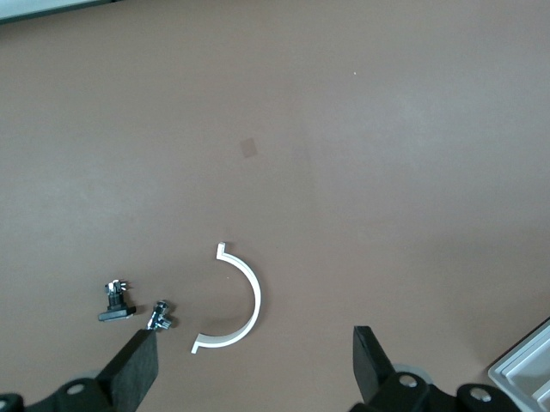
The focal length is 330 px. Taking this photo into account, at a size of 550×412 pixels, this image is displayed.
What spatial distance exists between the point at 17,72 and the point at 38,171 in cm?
16.8

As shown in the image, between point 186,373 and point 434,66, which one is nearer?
point 434,66

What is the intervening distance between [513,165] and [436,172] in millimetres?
129

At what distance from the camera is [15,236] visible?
1.887ft

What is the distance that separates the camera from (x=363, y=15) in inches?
21.33

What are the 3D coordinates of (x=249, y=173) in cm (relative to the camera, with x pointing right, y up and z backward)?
(-4.7, 6.0, -56.1)

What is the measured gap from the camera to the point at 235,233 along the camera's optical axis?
1.861 feet

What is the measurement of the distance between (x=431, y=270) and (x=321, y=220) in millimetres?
206

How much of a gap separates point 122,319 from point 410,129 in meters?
0.591

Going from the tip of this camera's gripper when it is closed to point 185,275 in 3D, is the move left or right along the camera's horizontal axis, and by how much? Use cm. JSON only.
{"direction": "left", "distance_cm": 14.9}

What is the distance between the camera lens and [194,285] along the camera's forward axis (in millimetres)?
574

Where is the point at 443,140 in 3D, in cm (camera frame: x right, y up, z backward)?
(27.5, 11.6, -55.1)

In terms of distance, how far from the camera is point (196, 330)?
57.8 cm

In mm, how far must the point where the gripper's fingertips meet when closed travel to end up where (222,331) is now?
447

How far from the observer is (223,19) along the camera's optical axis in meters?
0.546

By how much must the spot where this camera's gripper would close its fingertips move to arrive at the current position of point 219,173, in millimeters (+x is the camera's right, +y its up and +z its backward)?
(-88, 123, -398)

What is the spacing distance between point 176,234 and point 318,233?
242mm

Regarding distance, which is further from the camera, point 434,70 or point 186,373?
point 186,373

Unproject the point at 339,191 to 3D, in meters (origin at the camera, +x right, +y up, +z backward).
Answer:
(0.104, 0.030, -0.559)

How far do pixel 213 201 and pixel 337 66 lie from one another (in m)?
0.304

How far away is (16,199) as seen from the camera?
0.571 meters

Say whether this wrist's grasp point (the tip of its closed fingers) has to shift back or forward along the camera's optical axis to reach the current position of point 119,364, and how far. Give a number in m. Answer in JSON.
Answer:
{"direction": "back", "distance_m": 0.045}

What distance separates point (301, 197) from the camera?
1.842 ft

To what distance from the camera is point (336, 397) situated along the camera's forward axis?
1.901 ft
